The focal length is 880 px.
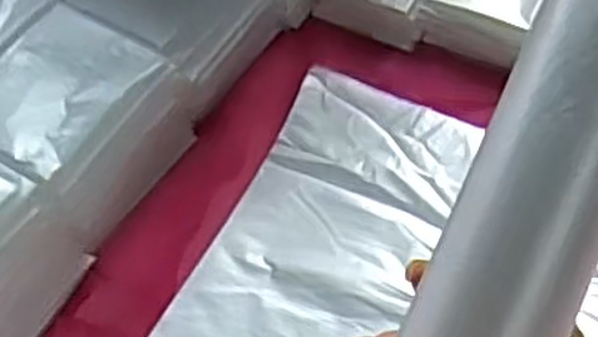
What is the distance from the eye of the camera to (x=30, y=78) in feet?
1.371

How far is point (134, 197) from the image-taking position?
0.443 m

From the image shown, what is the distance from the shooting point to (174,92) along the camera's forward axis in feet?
1.425

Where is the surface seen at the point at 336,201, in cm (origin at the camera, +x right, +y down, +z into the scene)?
(1.9, 1.6, 43.7)

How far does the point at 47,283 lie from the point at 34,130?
68mm

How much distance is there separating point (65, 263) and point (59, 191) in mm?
38

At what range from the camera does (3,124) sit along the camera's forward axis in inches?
15.84

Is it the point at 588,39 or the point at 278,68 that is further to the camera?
the point at 278,68

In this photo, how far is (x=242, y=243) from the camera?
0.425m

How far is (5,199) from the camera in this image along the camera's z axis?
1.247ft

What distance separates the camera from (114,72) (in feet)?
1.381

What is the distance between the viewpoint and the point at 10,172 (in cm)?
38.7

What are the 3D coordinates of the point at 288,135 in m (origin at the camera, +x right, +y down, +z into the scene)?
(-0.005, -0.017, 0.459)

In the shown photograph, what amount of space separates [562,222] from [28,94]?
0.273 m

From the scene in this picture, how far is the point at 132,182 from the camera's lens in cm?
43.6

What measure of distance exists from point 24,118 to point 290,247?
13.1cm

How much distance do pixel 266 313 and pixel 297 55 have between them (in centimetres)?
16.1

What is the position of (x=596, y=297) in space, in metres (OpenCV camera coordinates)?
(0.137, 0.060, 0.394)

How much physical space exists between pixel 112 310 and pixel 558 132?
0.840 ft
